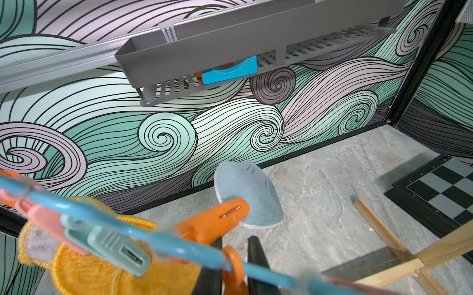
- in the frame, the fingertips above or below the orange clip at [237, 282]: above
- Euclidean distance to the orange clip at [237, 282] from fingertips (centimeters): 3.3
